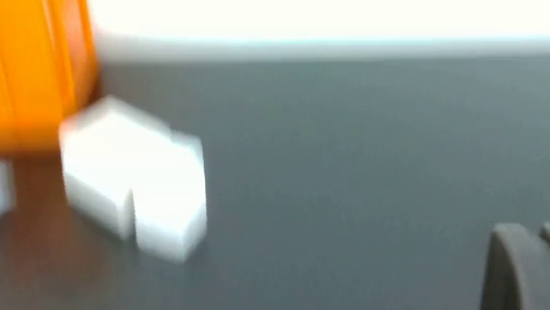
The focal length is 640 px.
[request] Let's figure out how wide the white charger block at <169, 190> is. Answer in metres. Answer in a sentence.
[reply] The breadth of the white charger block at <169, 190> is about 0.040 m.
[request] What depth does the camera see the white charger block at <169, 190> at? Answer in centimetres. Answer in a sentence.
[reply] From the viewpoint of this photo, the white charger block at <169, 190> is 35.6 cm away.
